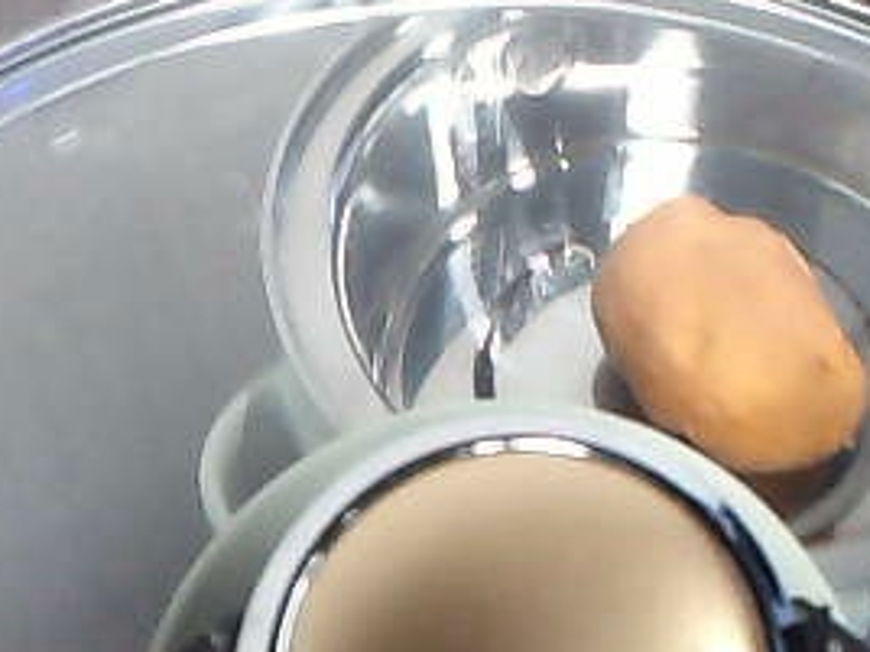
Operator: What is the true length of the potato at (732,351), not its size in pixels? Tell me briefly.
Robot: Around 87 millimetres long.
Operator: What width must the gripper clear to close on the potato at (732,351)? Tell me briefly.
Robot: Approximately 62 millimetres.
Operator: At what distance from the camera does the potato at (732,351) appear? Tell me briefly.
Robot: About 422 millimetres from the camera.
